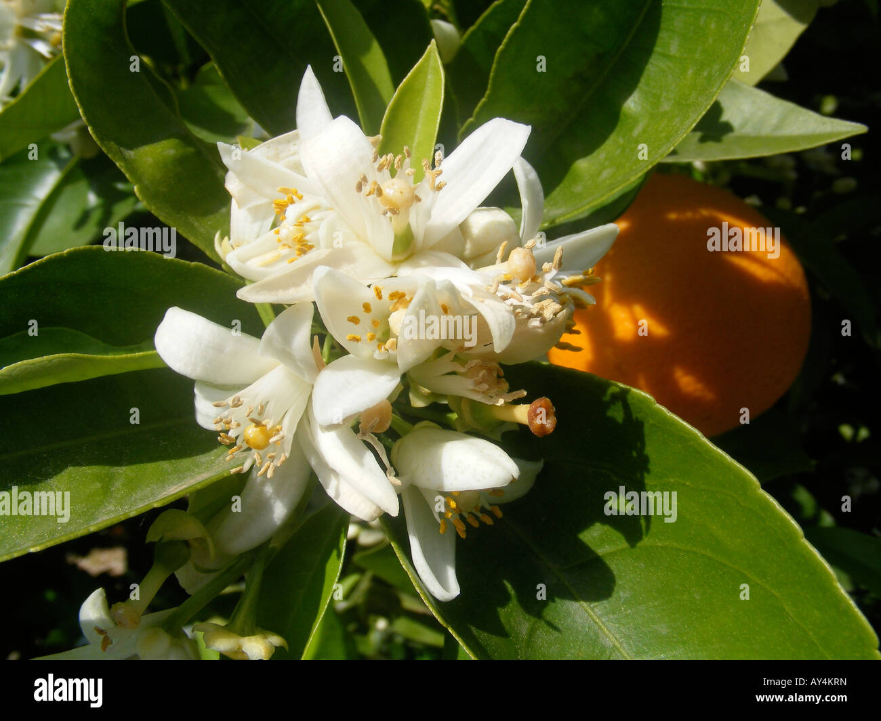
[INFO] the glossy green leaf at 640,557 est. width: 4.1 centimeters
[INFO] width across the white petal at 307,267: 0.7 centimeters
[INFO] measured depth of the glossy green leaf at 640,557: 19.0 centimeters
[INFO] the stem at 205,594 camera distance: 19.2 centimeters
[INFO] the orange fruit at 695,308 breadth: 5.0 centimeters
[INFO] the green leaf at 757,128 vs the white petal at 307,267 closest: The white petal
